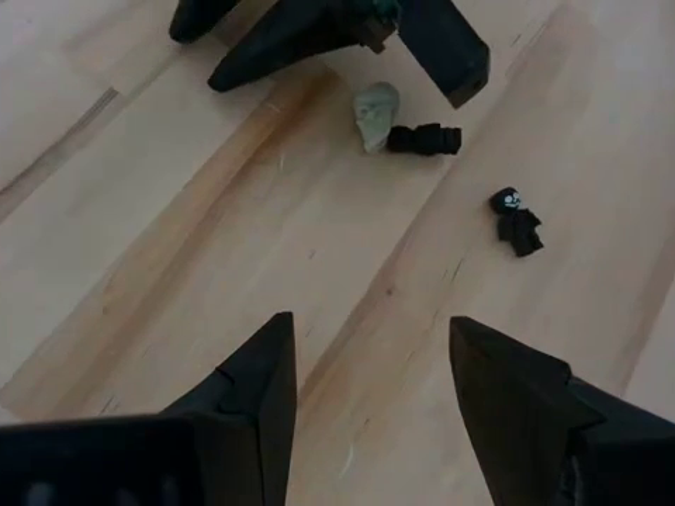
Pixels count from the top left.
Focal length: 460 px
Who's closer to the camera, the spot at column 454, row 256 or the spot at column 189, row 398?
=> The spot at column 189, row 398.
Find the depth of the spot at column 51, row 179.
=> 19.4 centimetres.
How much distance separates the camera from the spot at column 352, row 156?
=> 22.3 centimetres.
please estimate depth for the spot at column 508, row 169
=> 24.0 centimetres.
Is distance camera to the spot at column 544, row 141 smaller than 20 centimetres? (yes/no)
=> No.
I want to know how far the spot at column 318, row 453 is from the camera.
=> 19.2 centimetres.
